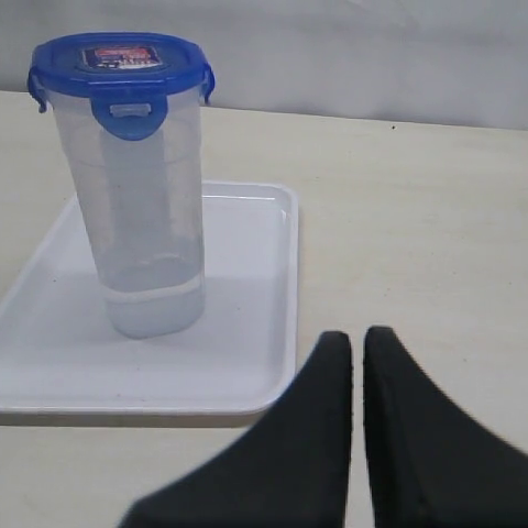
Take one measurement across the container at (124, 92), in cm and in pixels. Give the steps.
True size ≈ 19.1 cm
Edges: (103, 33), (202, 313)
Size in the image = √((202 − 103)² + (313 − 33)²) = 297 px
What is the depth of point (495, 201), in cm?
56.5
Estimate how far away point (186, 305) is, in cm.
37.9
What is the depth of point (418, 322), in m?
0.40
